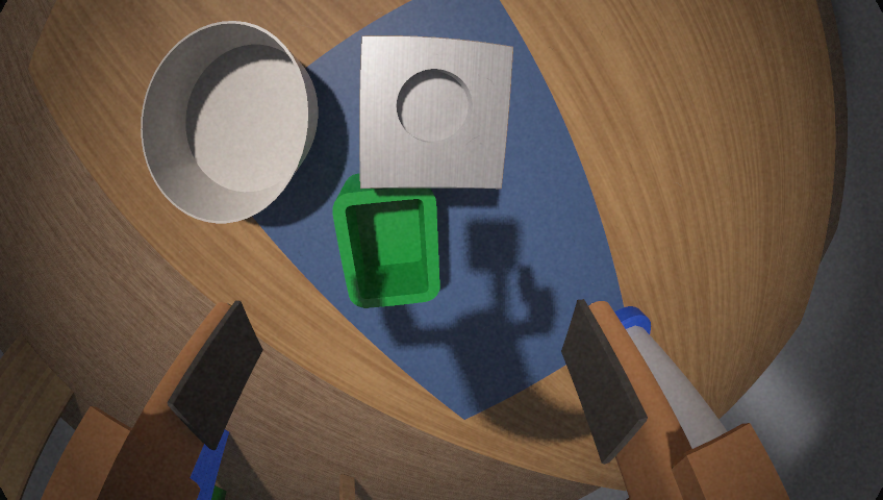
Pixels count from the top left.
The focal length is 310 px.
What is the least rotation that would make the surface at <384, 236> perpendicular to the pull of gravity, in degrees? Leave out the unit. 0
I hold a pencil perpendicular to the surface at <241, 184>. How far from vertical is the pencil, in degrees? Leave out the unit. 0
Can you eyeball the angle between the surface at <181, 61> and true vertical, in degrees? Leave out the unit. 6
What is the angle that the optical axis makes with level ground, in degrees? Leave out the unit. 62
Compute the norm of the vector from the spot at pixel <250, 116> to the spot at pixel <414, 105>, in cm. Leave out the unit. 12
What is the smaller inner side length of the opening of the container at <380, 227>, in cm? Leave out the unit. 4
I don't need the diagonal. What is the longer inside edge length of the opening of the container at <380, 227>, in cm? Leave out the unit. 6
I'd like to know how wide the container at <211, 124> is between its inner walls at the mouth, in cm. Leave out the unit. 11
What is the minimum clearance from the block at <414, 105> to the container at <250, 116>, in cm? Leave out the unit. 3
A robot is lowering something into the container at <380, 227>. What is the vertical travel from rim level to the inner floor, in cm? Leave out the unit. 4
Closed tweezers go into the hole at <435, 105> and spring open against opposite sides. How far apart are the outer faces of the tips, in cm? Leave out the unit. 3
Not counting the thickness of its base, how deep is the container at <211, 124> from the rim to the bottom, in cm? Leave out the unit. 4
